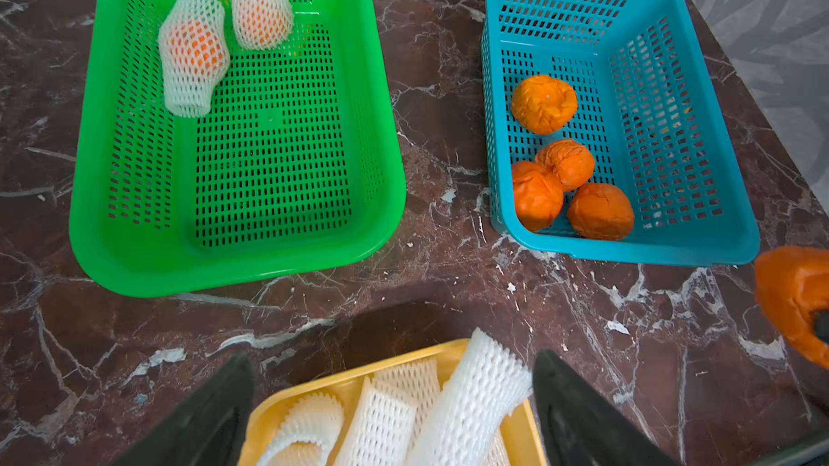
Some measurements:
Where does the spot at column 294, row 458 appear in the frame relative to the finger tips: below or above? The spot at column 294, row 458 appears below the finger tips in the frame.
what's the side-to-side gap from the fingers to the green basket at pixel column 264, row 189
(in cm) Around 14.6 cm to the left.
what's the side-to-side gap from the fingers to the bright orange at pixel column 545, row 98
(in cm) Around 19.2 cm to the right.
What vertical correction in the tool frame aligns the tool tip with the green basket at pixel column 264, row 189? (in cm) It's 6.8 cm down.
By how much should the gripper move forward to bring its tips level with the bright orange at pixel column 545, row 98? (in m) 0.331 m ahead.
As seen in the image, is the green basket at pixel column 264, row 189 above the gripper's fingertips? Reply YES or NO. YES.
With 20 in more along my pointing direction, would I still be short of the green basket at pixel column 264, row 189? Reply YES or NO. NO
